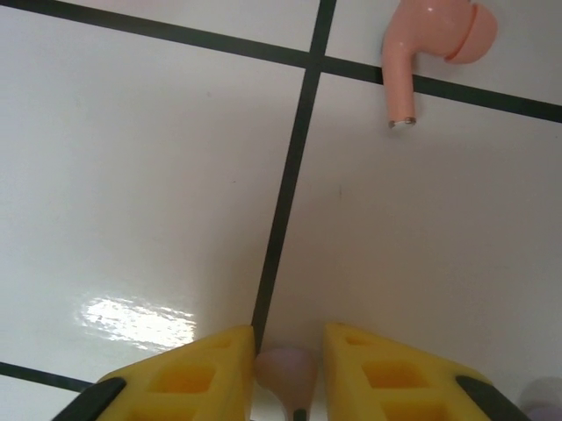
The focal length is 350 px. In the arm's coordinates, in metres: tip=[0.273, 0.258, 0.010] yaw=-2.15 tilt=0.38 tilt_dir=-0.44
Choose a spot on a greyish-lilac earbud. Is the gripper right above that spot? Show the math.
Greyish-lilac earbud: pixel (285, 368)
Spot straight below the gripper: (288, 342)
Gap right in the picture ~ 0.000 m
Gap up in the picture ~ -0.005 m
Picture right, in the arm's axes = (cos(yaw), sin(yaw)) = (cos(-2.15), sin(-2.15)) = (-0.547, -0.837)
Picture up, in the arm's axes = (-sin(yaw), cos(yaw)) = (0.837, -0.547)
Move = gap right * picture right + gap up * picture up = 0.000 * (-0.547, -0.837) + (-0.005) * (0.837, -0.547) = (-0.004, 0.003) m
Target = tip + move = (0.273, 0.258) + (-0.004, 0.003) = (0.269, 0.261) m
Length of the move = sqrt((-0.004)**2 + 0.003**2) = 0.005 m
Lined up (within 0.02 m)? 0.005 < 0.02, so yes
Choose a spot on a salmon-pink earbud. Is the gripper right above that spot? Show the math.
Salmon-pink earbud: pixel (430, 44)
Spot straight below the gripper: (288, 342)
Gap right in the picture ~ 0.033 m
Gap up in the picture ~ 0.072 m
Picture right, in the arm's axes = (cos(yaw), sin(yaw)) = (cos(-2.15), sin(-2.15)) = (-0.547, -0.837)
Picture up, in the arm's axes = (-sin(yaw), cos(yaw)) = (0.837, -0.547)
Move = gap right * picture right + gap up * picture up = 0.033 * (-0.547, -0.837) + 0.072 * (0.837, -0.547) = (0.042, -0.067) m
Target = tip + move = (0.273, 0.258) + (0.042, -0.067) = (0.315, 0.191) m
Length of the move = sqrt(0.042**2 + (-0.067)**2) = 0.079 m
Lined up (within 0.02 m)? 0.079 >= 0.02, so no
